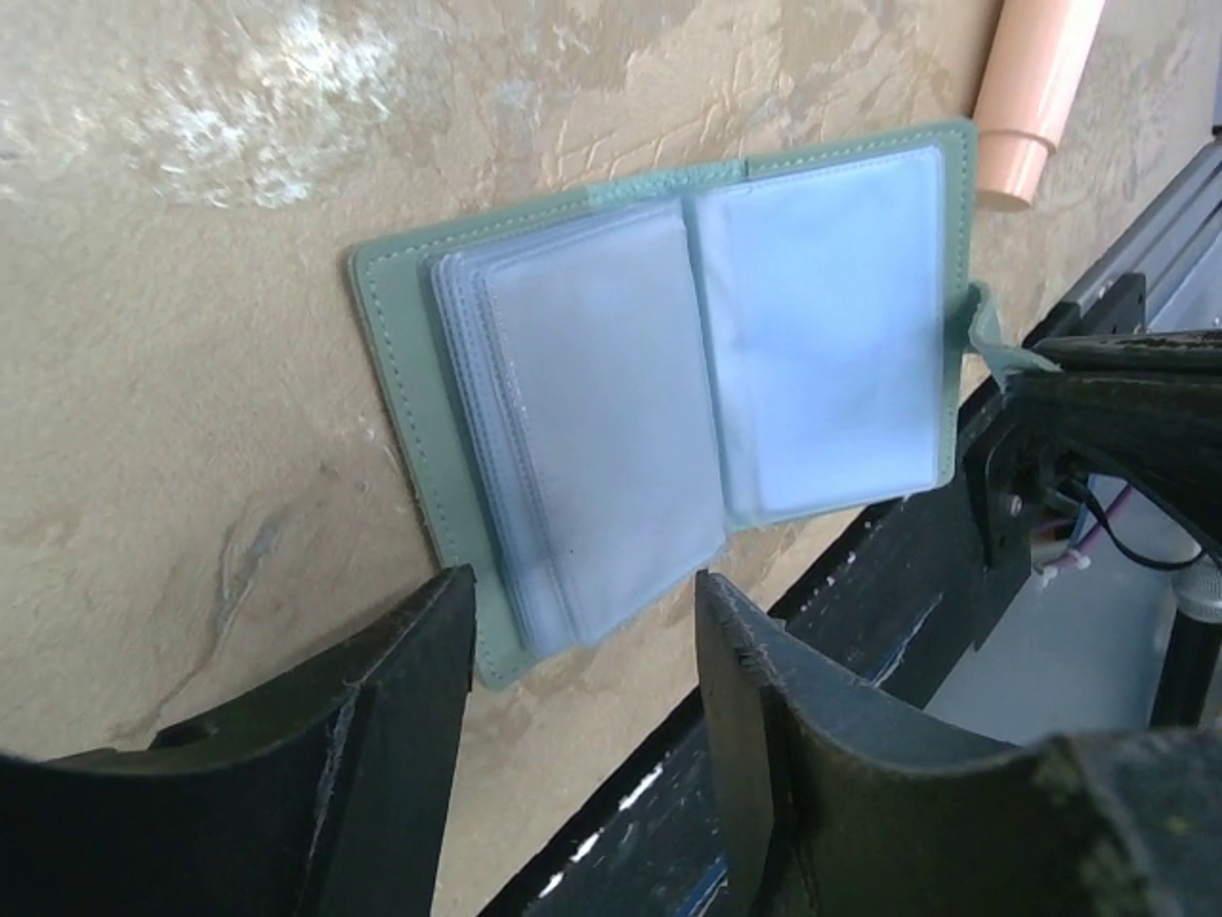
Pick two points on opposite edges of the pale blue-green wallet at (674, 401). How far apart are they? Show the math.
Actual span ≈ 13.8 cm
Edges: (411, 470), (993, 318)
Apparent span = sqrt((993 - 411)^2 + (470 - 318)^2) = 602 px
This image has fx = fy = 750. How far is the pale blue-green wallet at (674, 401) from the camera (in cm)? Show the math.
Depth = focal length * actual span / apparent span = 750 * 13.8 / 602 = 17.2 cm
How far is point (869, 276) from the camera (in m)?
0.180
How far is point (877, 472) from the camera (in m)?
0.201
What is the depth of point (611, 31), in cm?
16.4
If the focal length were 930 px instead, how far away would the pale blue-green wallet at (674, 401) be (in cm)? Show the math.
Depth = focal length * actual span / apparent span = 930 * 13.8 / 602 = 21.3 cm
